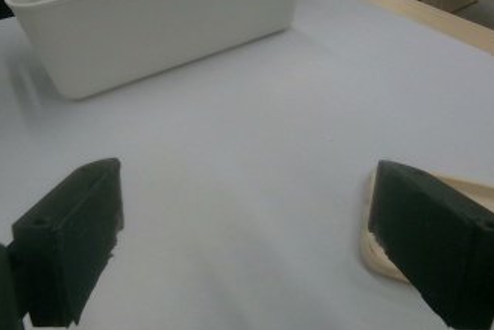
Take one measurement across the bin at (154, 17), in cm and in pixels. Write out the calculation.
True span ~ 22.7 cm
Edges: (26, 34), (266, 34)
Apparent span = 266 - 26 = 240 px
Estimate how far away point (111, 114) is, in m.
0.292
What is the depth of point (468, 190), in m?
0.220
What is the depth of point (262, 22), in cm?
34.3
